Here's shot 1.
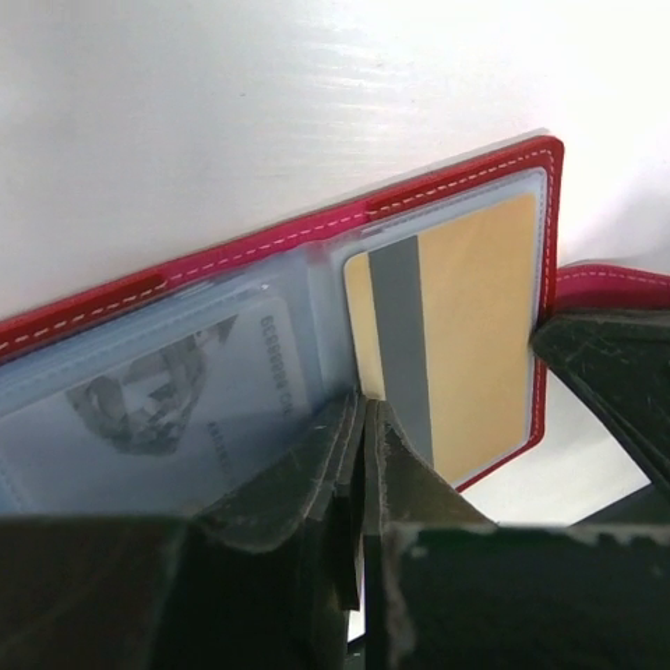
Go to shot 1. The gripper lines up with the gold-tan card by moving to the right.
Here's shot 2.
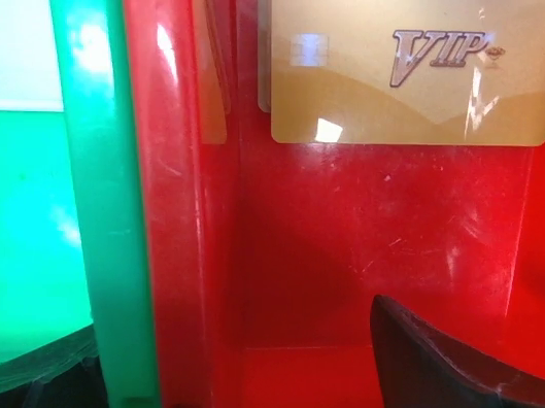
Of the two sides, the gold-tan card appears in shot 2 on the right.
